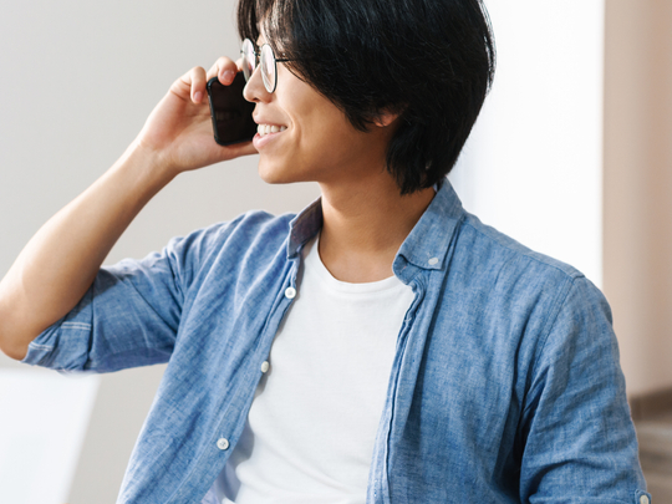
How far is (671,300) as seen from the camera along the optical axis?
3808 millimetres

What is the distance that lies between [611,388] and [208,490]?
0.44m

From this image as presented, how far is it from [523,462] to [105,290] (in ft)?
1.80

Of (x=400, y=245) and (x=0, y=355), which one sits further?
(x=0, y=355)

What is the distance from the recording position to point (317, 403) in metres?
1.21

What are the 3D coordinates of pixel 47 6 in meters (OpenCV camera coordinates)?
(-0.58, -0.49, 2.24)

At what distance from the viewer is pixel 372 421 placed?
1173mm

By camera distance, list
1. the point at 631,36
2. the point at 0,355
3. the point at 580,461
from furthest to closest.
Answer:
the point at 631,36 → the point at 0,355 → the point at 580,461

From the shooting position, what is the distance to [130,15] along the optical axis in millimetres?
2409

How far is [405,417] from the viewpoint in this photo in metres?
1.12

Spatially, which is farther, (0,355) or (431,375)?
(0,355)

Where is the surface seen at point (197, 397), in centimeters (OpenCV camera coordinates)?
(-16, 17, 128)

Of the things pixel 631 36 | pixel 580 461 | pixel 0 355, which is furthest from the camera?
pixel 631 36

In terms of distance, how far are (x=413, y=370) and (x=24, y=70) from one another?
1.36m

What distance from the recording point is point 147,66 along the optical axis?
2448 millimetres

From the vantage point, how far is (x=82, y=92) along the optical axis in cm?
232

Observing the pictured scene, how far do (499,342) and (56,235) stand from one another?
0.53 metres

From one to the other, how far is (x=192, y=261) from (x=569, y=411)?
0.53 m

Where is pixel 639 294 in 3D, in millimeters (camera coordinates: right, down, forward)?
(975, 136, 3649)

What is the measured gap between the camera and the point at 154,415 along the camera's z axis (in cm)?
128

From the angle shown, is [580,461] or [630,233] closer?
[580,461]

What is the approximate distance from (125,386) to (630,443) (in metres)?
1.56

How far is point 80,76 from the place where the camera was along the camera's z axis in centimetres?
231
